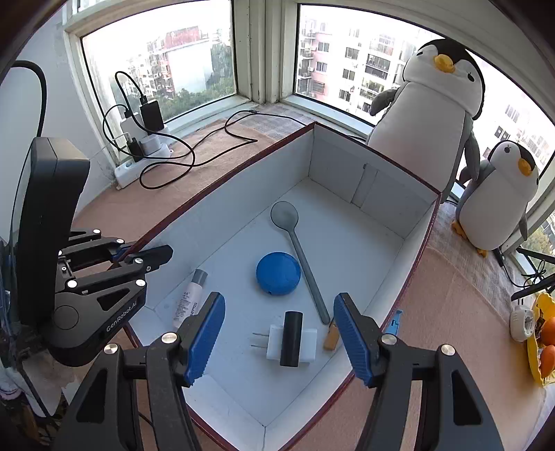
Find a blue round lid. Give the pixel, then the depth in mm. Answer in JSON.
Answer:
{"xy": [278, 273], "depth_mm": 233}

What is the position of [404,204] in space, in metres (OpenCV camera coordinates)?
(0.165, -0.047, 0.244)

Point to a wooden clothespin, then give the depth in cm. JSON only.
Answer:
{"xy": [331, 338], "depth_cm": 19.9}

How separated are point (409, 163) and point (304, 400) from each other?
347mm

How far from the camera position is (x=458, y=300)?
227 mm

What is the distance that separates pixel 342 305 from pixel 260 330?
0.462ft

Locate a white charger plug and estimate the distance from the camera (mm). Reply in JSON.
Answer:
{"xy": [274, 342], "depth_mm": 187}

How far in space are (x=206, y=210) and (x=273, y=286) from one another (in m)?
0.10

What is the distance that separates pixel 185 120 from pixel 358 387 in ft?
1.96

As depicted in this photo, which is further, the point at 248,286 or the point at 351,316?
the point at 248,286

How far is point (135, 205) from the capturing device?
0.31 metres

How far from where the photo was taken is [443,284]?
24.2cm

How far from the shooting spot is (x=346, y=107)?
439 millimetres

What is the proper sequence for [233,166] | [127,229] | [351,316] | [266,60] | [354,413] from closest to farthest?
[351,316] < [354,413] < [127,229] < [233,166] < [266,60]

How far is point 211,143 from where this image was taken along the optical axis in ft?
1.31

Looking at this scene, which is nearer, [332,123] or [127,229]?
[127,229]

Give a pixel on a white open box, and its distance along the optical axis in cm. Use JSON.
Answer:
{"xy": [243, 180], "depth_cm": 21.8}

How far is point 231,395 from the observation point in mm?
175

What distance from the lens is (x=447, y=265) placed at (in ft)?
0.85

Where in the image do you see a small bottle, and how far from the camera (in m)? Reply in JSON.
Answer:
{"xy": [189, 302], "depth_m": 0.209}

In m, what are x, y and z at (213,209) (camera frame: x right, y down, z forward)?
(-0.066, -0.032, 0.208)

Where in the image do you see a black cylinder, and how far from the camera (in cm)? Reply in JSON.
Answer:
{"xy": [291, 338], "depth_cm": 17.4}

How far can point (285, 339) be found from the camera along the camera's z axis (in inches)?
6.93
